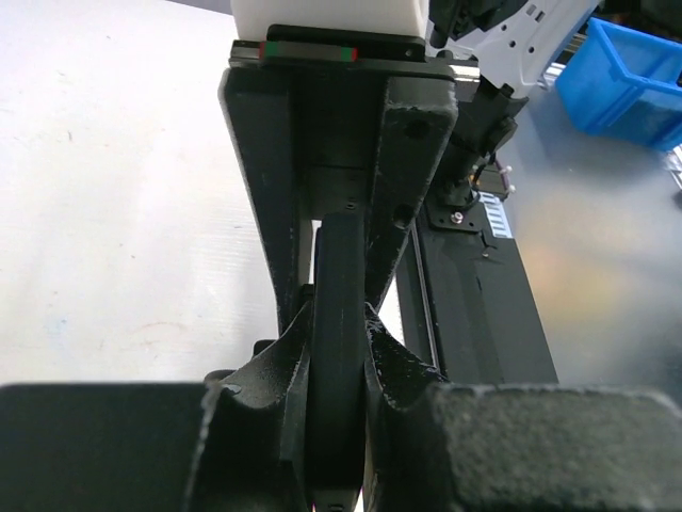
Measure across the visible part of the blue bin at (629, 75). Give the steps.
Physical span ≈ 19.0 cm
Edges: (611, 137), (642, 32)
Apparent span = √((642 − 611)² + (137 − 32)²) = 109 px
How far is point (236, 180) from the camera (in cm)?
45.9
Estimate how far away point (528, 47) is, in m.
0.38
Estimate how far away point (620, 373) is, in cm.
46.9
